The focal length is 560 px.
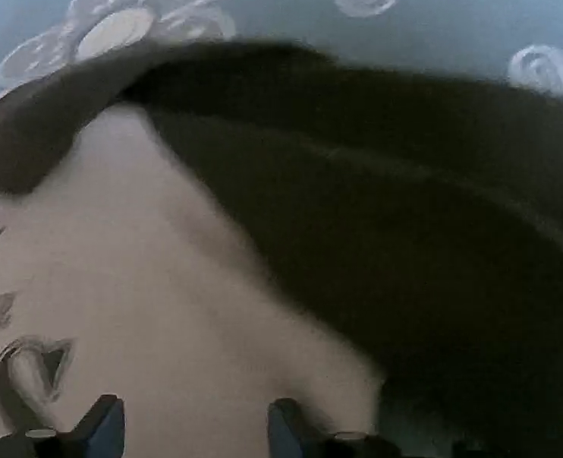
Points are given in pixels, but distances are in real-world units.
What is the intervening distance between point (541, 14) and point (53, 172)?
234 millimetres

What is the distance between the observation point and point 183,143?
0.200 meters

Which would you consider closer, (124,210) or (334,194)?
(334,194)

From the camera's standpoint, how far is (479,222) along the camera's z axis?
0.469ft

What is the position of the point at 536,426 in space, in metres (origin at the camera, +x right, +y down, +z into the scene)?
(0.066, 0.048, 0.127)

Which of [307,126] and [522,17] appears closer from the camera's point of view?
[307,126]

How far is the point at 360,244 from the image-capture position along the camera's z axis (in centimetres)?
15.6

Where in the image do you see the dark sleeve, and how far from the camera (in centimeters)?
[522,229], 13.6 centimeters

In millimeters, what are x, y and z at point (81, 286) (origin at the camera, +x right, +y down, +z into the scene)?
(-75, 21, 202)

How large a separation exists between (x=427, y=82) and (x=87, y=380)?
156mm

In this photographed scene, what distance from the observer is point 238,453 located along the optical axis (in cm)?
14.9

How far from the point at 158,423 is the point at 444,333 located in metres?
0.089

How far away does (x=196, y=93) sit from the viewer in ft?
0.684

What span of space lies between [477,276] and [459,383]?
0.091 ft

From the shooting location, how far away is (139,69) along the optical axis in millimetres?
211

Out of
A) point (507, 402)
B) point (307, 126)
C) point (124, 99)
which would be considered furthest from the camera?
point (124, 99)

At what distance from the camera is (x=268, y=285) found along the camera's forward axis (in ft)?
0.556

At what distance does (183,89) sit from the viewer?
211 mm
